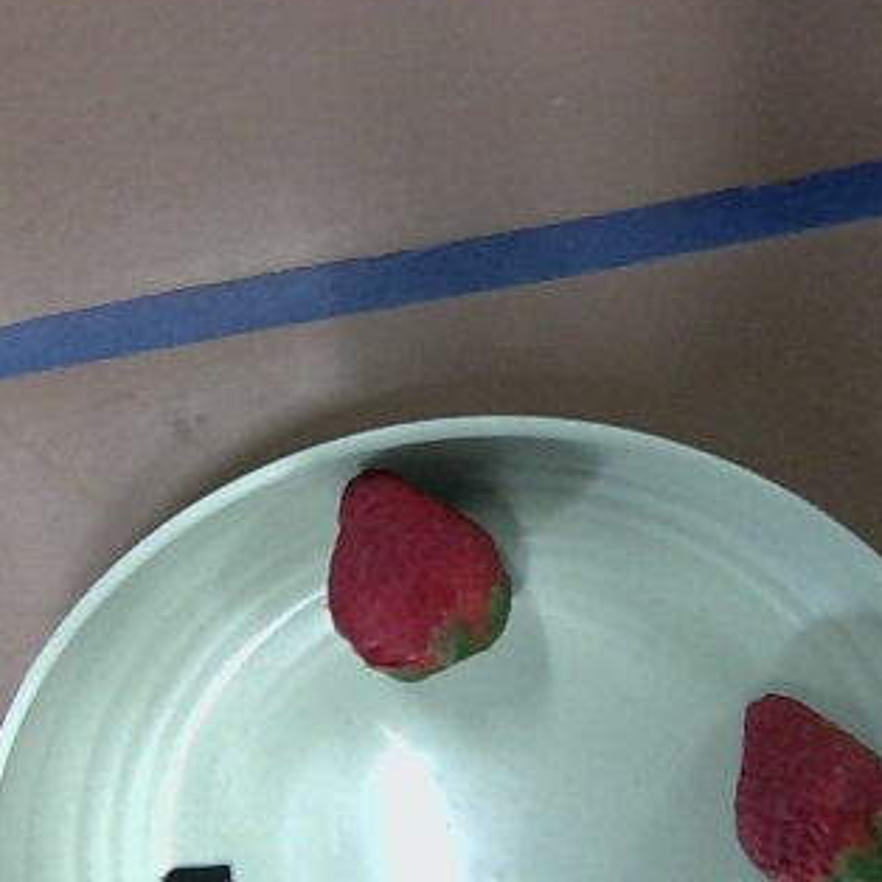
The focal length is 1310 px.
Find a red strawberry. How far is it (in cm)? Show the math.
Location: (824, 815)
Edges: (759, 864), (866, 745)
Apparent size = √((866 − 759)² + (864 − 745)²) = 160 px
Physical size ≈ 2.9 cm
Depth = focal length × physical size / apparent size = 1310 × 2.9 / 160 = 23.7 cm
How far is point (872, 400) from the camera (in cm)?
24.4
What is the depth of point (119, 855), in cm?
25.5
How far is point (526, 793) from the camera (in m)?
0.258
